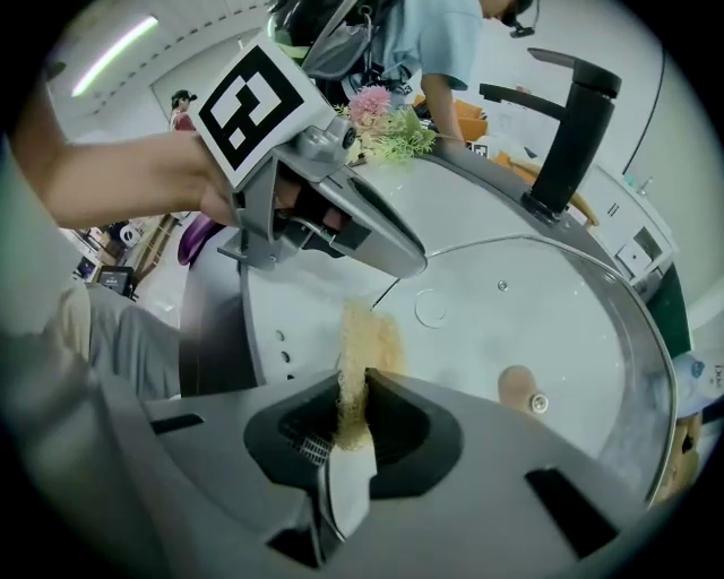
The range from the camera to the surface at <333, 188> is 9.5 cm.
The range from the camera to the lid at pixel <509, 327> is 12.5 cm.
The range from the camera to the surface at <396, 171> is 23.5 cm.
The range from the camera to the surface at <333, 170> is 10.5 cm.
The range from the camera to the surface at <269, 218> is 9.7 cm.
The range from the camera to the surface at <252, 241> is 12.9 cm.
